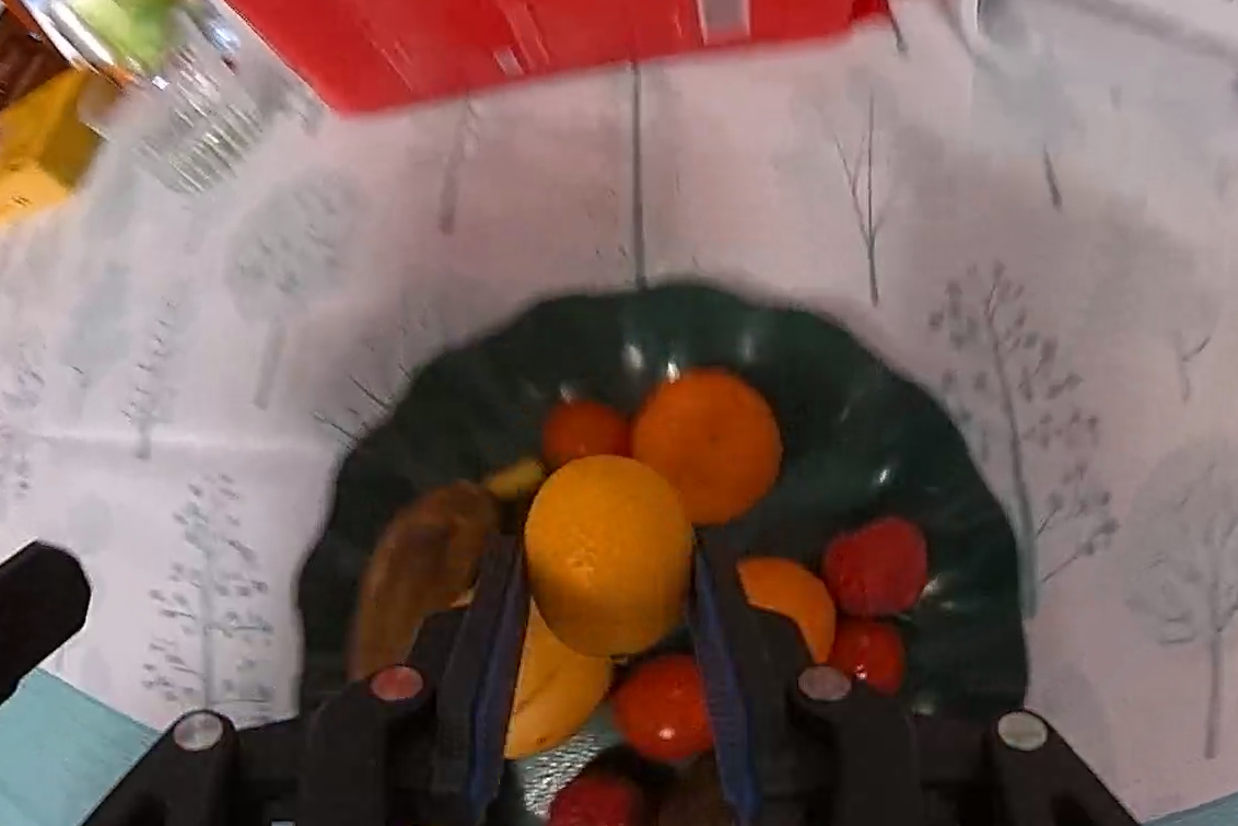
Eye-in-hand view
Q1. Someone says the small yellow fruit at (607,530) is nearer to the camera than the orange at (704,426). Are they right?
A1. yes

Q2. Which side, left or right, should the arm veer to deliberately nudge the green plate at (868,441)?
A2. right

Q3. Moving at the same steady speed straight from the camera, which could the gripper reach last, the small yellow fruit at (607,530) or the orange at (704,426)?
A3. the orange

